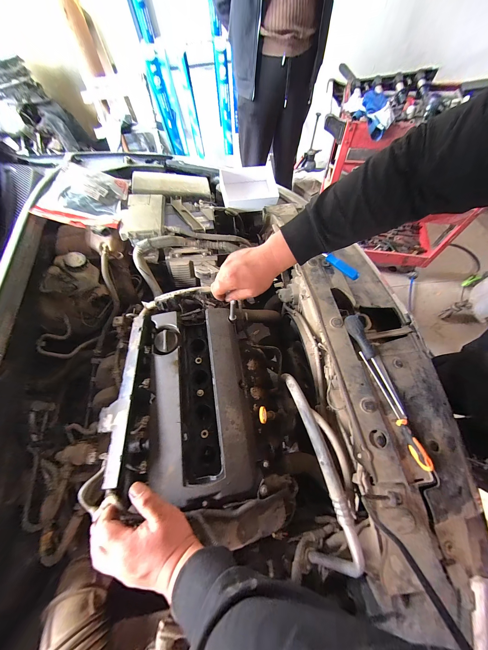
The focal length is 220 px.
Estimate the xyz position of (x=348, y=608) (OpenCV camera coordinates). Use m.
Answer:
(0.184, 0.502, 0.382)

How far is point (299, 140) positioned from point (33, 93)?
1.655 m

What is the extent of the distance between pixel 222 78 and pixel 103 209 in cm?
122.4

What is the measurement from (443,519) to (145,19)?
2.156m

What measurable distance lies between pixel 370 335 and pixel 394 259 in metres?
1.174

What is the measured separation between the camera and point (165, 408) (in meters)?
0.450

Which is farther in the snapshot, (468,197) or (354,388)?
(354,388)

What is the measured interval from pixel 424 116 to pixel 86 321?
1466 millimetres

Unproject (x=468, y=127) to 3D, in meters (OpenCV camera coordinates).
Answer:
(0.238, -0.210, 0.229)

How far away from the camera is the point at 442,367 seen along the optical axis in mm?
718

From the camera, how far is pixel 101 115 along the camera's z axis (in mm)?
1355

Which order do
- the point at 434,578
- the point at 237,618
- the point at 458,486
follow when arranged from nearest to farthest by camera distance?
1. the point at 237,618
2. the point at 434,578
3. the point at 458,486

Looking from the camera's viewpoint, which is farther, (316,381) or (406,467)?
(316,381)

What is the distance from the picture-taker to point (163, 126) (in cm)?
137.1

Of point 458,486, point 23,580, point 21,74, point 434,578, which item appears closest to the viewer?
point 434,578

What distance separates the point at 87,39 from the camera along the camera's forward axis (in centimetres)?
122.0

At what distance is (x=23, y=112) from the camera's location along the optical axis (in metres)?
1.295

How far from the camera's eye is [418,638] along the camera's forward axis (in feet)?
1.052

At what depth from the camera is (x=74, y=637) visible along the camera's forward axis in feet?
0.979

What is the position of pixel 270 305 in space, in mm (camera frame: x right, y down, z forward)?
(118, -87, 967)

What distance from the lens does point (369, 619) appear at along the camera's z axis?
34.9 centimetres

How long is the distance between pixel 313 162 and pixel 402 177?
186.1 cm

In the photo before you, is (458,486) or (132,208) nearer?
(458,486)
